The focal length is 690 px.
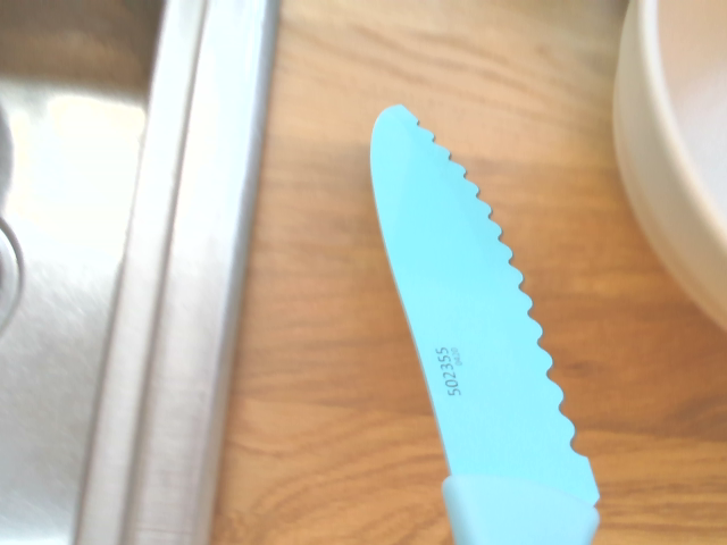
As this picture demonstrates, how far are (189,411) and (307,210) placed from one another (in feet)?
0.26

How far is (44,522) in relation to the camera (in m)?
0.22

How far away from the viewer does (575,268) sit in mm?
248

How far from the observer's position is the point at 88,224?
0.787 feet

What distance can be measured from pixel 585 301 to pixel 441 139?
0.08 metres

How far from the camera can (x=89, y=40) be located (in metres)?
0.26

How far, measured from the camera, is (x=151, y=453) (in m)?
0.21

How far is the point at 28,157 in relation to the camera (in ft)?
0.80

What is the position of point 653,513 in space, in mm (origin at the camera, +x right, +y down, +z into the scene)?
(96, 83, 232)

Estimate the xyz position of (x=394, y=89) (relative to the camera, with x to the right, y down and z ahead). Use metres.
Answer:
(0.011, -0.066, 0.256)

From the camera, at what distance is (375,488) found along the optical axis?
230 mm

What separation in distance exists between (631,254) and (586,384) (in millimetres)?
50

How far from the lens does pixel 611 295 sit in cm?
24.7

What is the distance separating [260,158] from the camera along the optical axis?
247 millimetres

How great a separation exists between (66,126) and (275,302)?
0.10m

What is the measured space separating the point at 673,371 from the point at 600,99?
103 millimetres

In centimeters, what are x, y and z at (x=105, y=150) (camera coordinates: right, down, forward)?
(-9.2, -4.1, 24.6)

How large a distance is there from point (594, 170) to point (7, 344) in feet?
0.70
